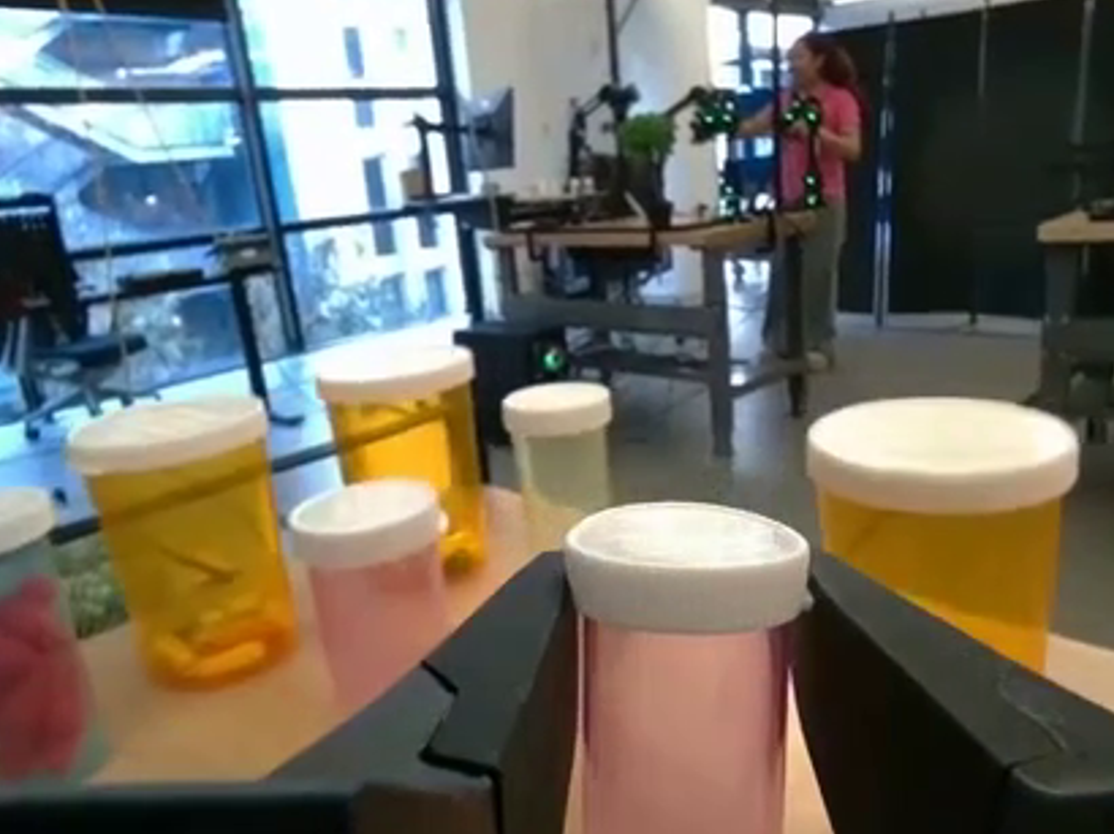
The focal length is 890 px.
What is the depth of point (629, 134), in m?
3.278
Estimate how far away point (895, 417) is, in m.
0.168
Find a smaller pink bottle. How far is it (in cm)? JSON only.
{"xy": [362, 531], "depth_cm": 14.8}
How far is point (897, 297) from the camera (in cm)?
423.5
